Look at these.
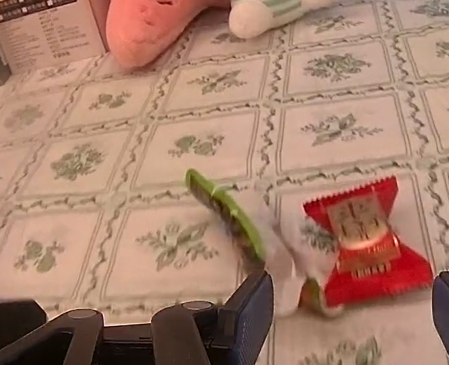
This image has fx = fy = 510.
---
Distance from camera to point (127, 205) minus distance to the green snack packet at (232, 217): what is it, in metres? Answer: 0.073 m.
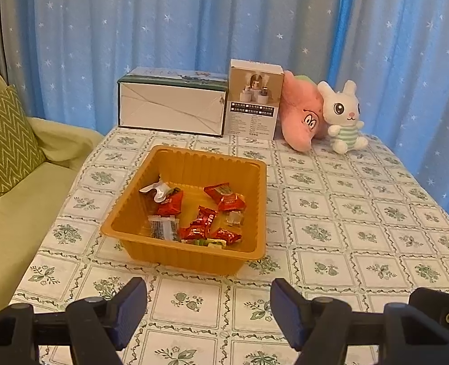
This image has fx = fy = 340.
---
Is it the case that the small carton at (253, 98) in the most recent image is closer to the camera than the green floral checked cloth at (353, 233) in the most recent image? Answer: Nope.
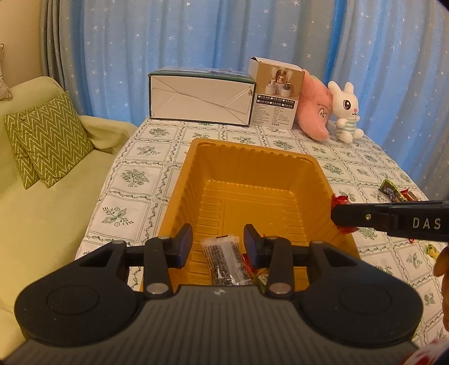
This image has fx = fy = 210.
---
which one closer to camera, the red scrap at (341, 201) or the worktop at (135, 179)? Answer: The red scrap.
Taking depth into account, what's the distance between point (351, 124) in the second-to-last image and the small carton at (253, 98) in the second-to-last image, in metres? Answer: 0.265 m.
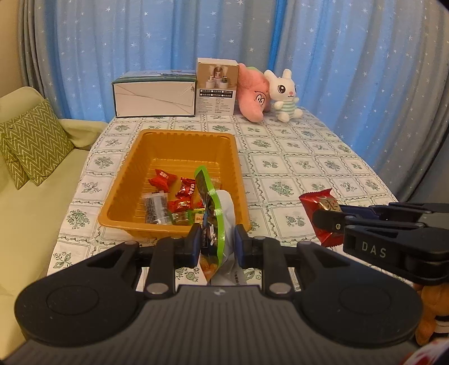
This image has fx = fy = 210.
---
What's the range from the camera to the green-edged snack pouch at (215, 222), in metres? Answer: 0.136 m.
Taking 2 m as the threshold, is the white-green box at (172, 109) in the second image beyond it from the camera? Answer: Nope.
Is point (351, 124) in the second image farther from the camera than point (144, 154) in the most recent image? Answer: Yep.
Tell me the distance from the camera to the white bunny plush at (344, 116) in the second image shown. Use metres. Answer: 0.820 m.
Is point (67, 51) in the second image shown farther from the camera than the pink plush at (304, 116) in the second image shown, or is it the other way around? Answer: Point (67, 51) in the second image shown.
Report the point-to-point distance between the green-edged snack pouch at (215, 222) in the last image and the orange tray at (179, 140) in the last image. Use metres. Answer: 0.360 m.
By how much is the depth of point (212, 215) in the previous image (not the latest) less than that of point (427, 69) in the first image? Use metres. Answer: 0.072 m.
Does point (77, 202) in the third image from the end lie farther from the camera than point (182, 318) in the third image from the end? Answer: Yep.
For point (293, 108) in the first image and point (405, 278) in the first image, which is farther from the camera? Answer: Point (293, 108) in the first image.
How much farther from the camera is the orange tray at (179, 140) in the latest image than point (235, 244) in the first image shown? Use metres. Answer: 0.167 m.
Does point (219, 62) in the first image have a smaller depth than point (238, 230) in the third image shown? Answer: Nope.
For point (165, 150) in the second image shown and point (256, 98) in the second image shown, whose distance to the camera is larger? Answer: Point (256, 98) in the second image shown.
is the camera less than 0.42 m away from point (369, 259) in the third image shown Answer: Yep.
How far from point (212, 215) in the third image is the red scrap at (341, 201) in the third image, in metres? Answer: 0.183 m.
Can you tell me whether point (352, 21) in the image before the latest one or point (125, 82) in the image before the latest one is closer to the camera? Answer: Point (352, 21) in the image before the latest one.
